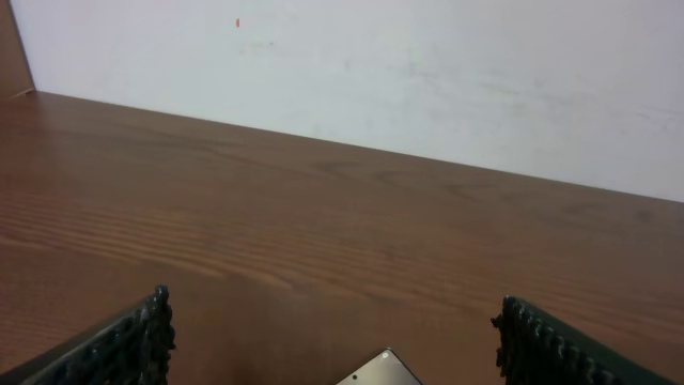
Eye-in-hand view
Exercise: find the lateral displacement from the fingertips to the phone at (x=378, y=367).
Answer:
right 26 mm
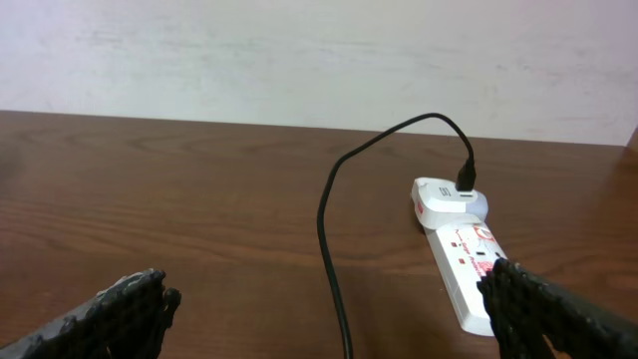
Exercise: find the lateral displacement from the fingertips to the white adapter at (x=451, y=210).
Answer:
right 145 mm
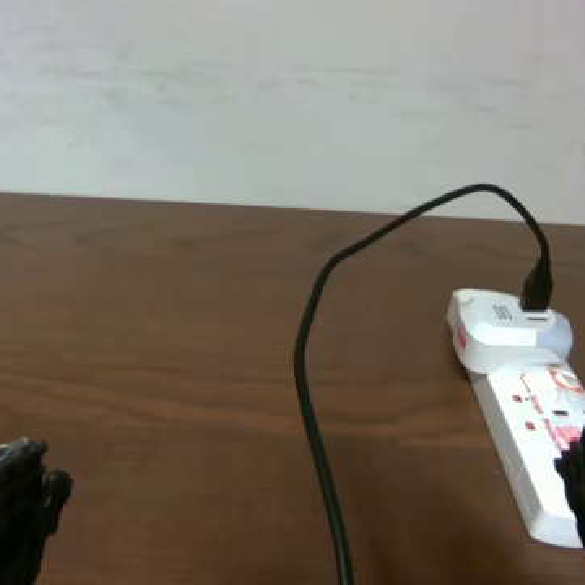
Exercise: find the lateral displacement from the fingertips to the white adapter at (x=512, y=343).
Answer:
right 144 mm
